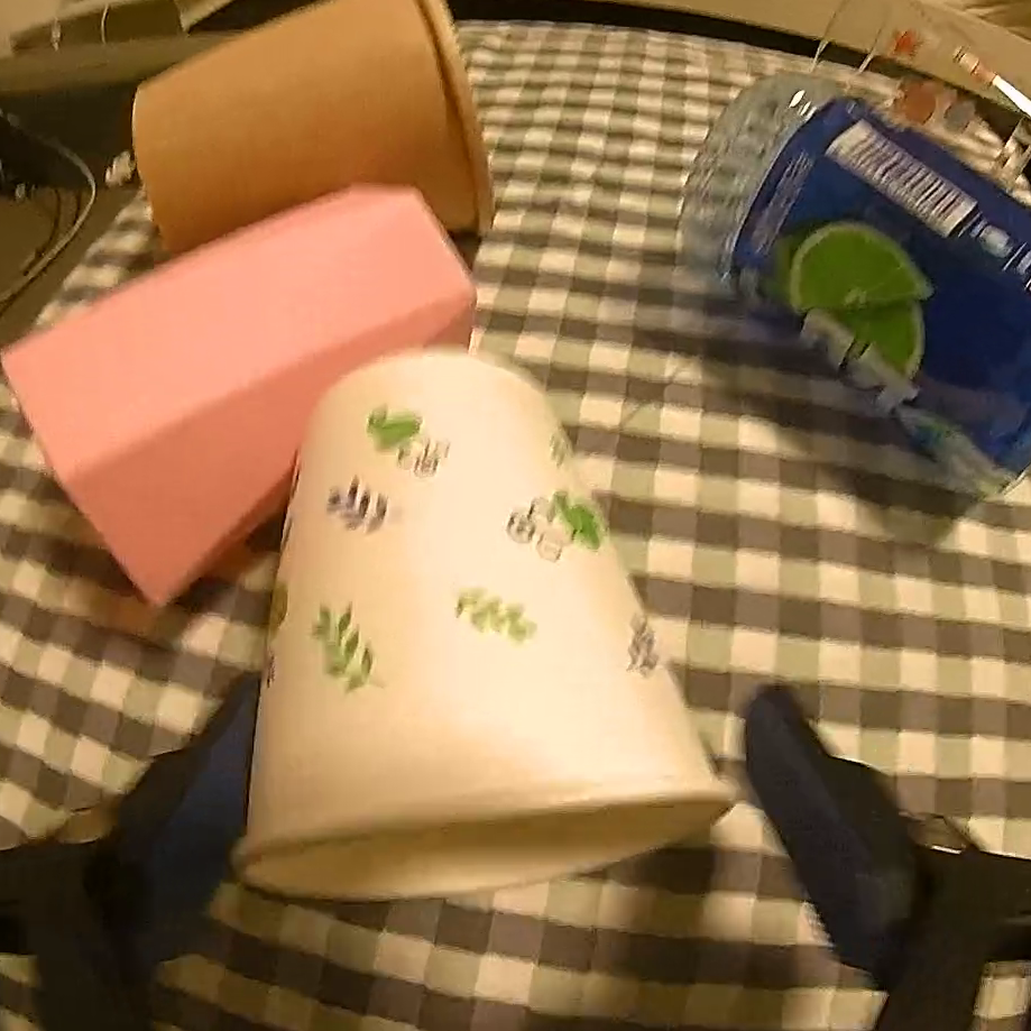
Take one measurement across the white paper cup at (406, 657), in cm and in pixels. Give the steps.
Real size ≈ 5.5 cm
Opposite edges: (258, 726), (617, 559)
Apparent size = √((617 − 258)² + (726 − 559)²) = 396 px
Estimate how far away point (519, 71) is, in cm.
27.6
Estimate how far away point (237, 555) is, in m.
0.156
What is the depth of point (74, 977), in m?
0.046
